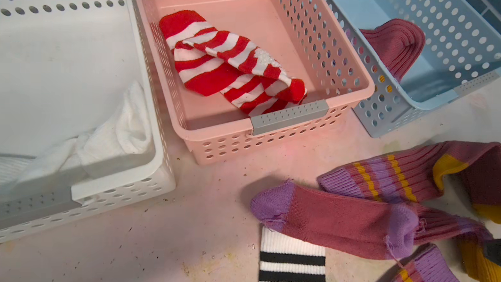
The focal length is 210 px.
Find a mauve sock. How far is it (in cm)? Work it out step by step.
Pixel: (369, 229)
Opposite edges: (251, 203), (414, 236)
Size in pixels = √((414 − 251)² + (236 − 203)²) = 166 px
Physical size ≈ 17.5 cm
Distance from the camera = focal length × physical size ÷ size in pixels = 210 × 17.5 ÷ 166 = 22.1 cm
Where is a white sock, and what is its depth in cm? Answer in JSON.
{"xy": [292, 260], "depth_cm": 23.3}
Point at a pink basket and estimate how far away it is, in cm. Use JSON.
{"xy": [275, 9], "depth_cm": 37.6}
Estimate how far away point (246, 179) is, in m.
0.260
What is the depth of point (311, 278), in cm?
22.9
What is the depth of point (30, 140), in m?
0.238
